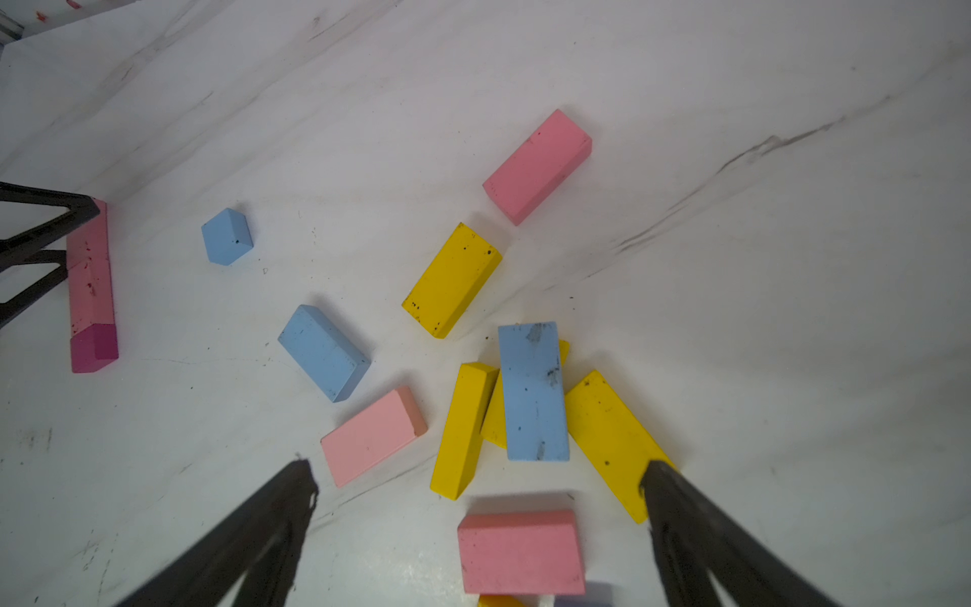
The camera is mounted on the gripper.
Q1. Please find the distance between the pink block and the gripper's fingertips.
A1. Something like 10 centimeters.

